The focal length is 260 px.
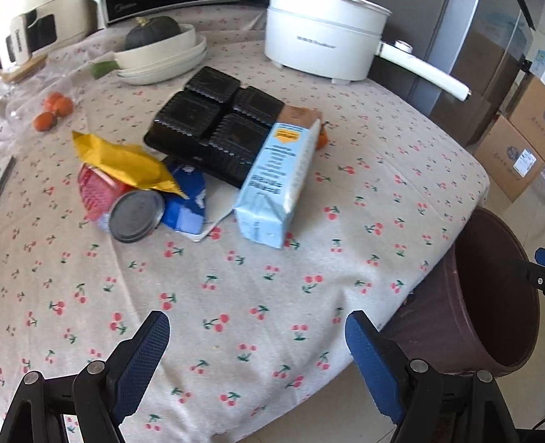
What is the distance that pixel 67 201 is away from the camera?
20.6 cm

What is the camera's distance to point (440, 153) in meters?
0.33

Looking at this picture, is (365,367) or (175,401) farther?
(175,401)

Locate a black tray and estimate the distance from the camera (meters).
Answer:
(217, 131), 0.201 meters

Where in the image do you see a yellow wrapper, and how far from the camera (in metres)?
[121, 162], 0.158 metres

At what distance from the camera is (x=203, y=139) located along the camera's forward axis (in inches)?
7.76

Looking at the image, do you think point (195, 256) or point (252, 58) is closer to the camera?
point (195, 256)

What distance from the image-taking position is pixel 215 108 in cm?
20.9

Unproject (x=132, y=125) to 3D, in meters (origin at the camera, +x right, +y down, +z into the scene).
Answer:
(-0.180, -0.130, 0.283)

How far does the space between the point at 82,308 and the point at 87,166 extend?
121 mm

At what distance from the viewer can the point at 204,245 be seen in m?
0.20

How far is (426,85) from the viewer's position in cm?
46.4

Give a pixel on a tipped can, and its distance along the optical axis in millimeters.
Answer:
(120, 204), 162 millimeters

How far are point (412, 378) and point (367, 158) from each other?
0.837ft

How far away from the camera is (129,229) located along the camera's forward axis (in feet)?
0.59

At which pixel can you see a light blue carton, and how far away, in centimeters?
[279,181], 17.8 centimeters

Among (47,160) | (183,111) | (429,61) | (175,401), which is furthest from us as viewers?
(429,61)

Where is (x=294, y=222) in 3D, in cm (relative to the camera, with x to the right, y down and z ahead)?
(1.9, 0.1, 21.7)

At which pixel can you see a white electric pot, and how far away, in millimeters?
[325,40], 340 millimeters

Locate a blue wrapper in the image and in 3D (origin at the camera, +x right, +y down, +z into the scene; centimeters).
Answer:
(183,202), at (-7.1, -1.6, 19.6)

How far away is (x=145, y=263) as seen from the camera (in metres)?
0.18

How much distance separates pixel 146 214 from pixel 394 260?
207 mm

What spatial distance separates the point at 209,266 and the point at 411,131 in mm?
366
